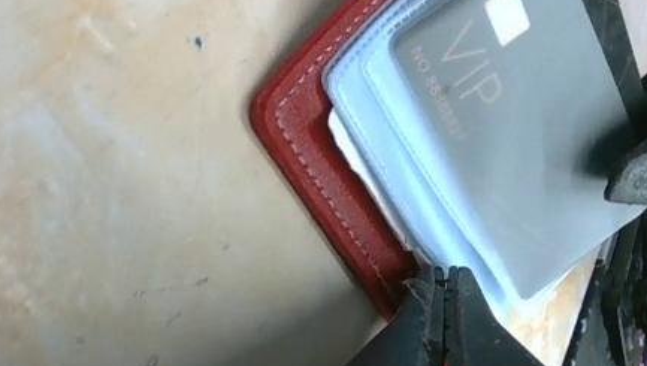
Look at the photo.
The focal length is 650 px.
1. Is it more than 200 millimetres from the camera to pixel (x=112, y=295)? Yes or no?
no
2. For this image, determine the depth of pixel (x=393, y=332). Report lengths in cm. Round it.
10 centimetres
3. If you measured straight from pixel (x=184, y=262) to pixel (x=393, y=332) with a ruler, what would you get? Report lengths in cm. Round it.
3 centimetres
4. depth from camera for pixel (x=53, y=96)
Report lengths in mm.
85 millimetres
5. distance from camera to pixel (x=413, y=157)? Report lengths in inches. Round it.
5 inches
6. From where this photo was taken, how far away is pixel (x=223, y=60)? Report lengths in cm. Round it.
11 centimetres
